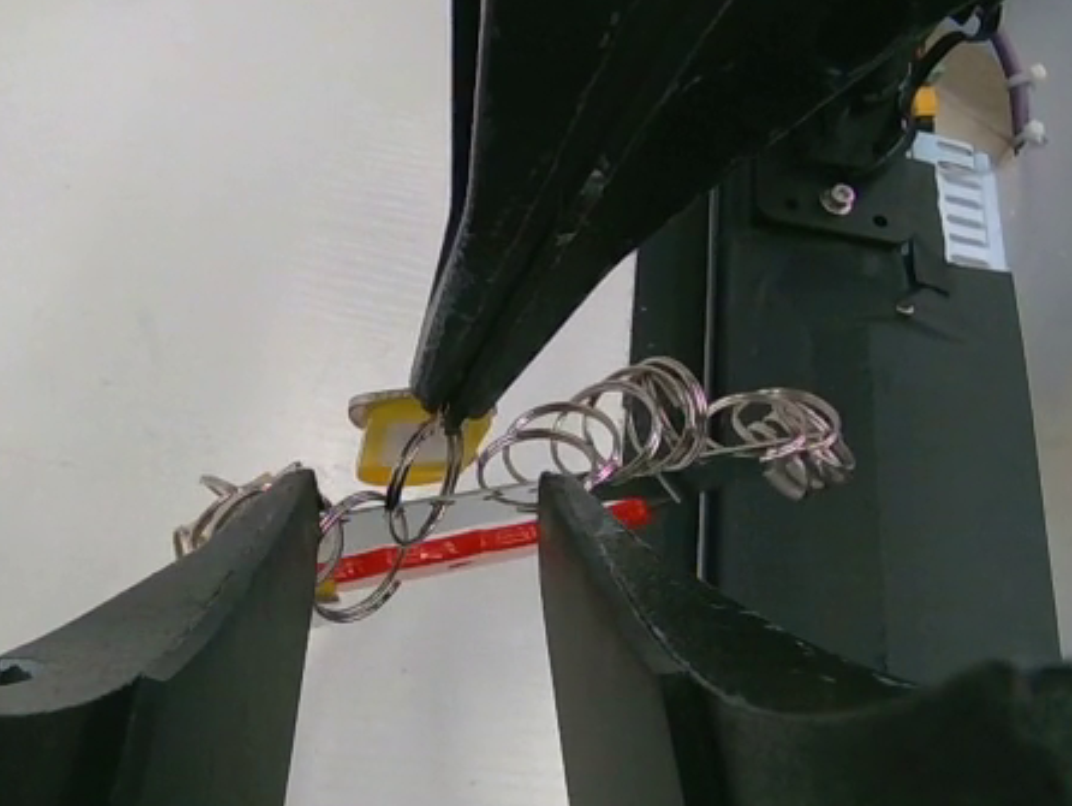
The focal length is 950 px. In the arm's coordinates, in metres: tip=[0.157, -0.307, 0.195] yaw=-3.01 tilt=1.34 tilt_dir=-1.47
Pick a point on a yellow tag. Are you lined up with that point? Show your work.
Yellow tag: at (385, 412)
Spot straight below the gripper: (367, 678)
Gap right in the image ≈ -0.006 m
Gap up in the image ≈ 0.015 m
Image right, in the arm's axes = (cos(yaw), sin(yaw)) = (cos(-3.01), sin(-3.01)) = (-0.991, -0.131)
Image up, in the arm's axes = (-sin(yaw), cos(yaw)) = (0.131, -0.991)
Move = gap right × image right + gap up × image up = -0.006 × (-0.991, -0.131) + 0.015 × (0.131, -0.991) = (0.008, -0.014) m
Goal = tip + move = (0.157, -0.307) + (0.008, -0.014) = (0.165, -0.321) m
Length of the move = √(0.008² + (-0.014)²) = 0.016 m
Lined up (within 0.02 m)? 0.016 < 0.02, so yes
